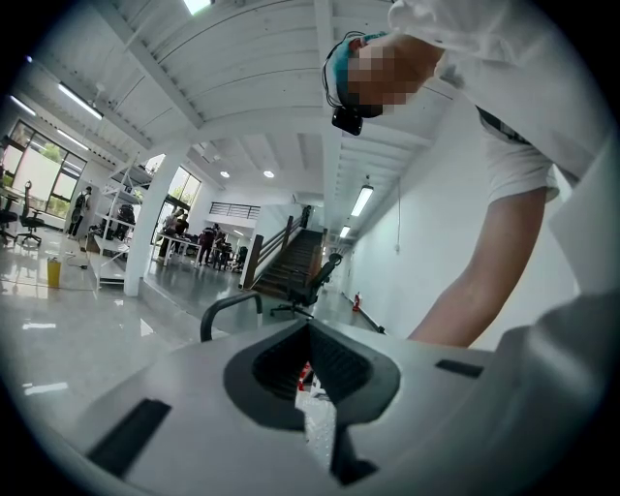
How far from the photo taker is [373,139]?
1.624 m

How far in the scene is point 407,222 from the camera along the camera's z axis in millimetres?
1780

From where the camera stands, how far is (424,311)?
3.581 feet

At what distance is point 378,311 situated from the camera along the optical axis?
7.085 feet

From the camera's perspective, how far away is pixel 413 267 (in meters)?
1.479

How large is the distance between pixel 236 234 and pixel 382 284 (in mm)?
5676

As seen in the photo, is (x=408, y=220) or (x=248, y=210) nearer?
(x=408, y=220)

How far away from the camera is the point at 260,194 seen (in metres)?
5.854

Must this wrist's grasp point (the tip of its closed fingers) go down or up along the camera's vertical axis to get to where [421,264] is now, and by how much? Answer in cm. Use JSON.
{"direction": "down", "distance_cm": 11.8}

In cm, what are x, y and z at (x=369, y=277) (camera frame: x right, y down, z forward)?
(133.2, 63.5, 303.9)

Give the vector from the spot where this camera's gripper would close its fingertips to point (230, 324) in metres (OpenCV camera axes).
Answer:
(-0.842, 0.747, 1.231)

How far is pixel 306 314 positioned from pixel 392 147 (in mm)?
2716

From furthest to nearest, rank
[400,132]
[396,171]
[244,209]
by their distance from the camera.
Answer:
[244,209], [396,171], [400,132]

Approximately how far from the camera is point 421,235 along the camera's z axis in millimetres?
1400

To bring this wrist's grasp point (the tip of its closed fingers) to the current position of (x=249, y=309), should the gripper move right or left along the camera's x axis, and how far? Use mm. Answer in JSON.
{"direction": "left", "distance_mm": 864}

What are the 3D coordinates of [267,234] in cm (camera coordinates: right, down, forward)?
(-106.3, -35.8, 370.3)

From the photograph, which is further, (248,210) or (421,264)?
(248,210)

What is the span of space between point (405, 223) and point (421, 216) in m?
0.411

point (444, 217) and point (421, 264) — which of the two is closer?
point (444, 217)

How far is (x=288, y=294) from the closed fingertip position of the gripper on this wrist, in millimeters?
1912

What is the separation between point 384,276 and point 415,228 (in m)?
1.011

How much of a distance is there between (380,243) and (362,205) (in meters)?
0.837

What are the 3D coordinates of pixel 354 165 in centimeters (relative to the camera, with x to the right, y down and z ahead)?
(75.7, -140.2, 219.7)

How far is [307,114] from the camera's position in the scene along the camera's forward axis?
4.269 ft

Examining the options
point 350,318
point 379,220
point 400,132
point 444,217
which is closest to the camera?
point 444,217

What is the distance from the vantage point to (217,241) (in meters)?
4.679

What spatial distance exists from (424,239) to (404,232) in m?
0.531
